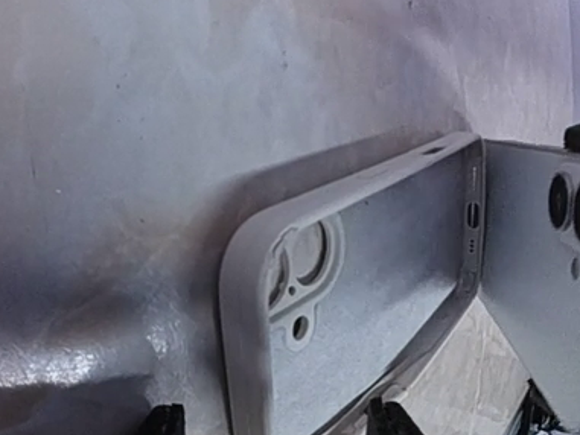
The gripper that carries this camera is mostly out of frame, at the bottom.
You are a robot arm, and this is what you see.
What left/right and up/down correction puts the phone at <567, 219> dead ahead of the jaws, in m? 0.075 meters to the right, then 0.019 meters up
Let me know the depth of the phone at <567, 219>. Answer in m. 0.124 meters
